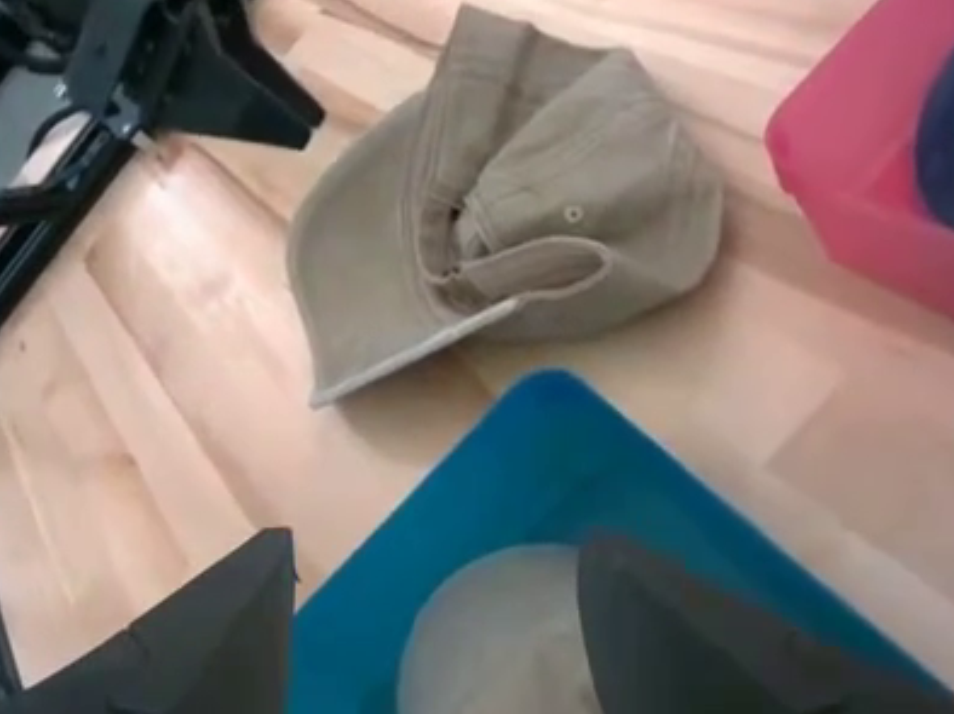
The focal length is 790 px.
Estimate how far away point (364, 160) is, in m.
0.415
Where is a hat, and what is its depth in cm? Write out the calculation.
Position in the image: (507, 219)
Edges: (290, 233), (681, 130)
Size in pixels = √((681 - 290)² + (233 - 130)²) = 404 px
Real size ≈ 20.4 cm
Depth = focal length · real size / size in pixels = 790 · 20.4 / 404 = 39.9 cm
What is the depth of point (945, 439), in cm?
26.3
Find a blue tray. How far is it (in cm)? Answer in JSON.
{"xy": [555, 473], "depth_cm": 31.6}
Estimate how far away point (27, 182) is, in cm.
78.7
